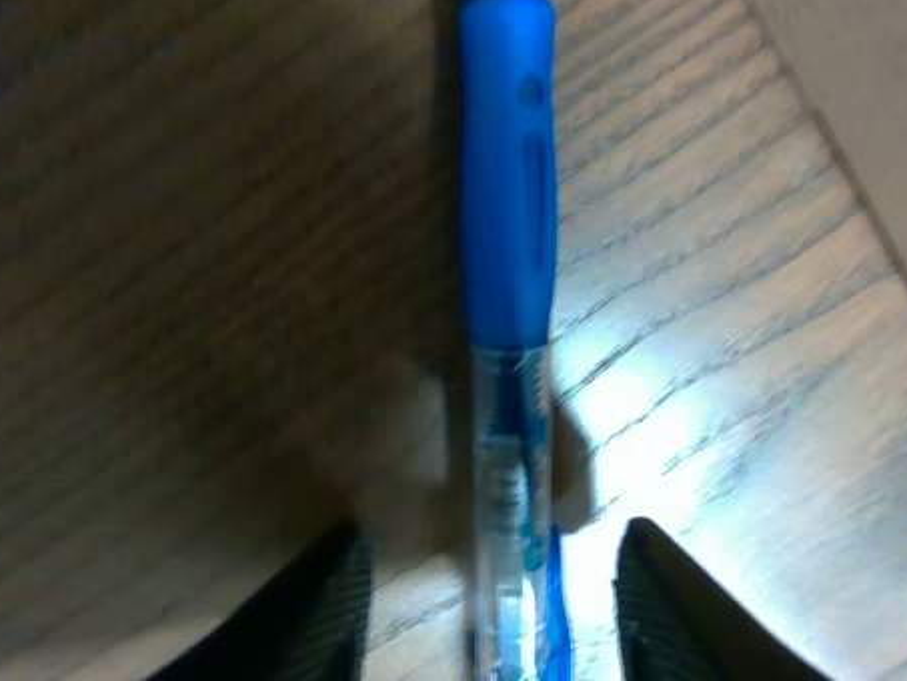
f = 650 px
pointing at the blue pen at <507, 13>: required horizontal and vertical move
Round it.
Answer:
0 inches to the right, 3 inches up.
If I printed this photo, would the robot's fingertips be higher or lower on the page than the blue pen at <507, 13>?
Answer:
Lower.
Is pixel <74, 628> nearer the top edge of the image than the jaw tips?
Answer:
No.
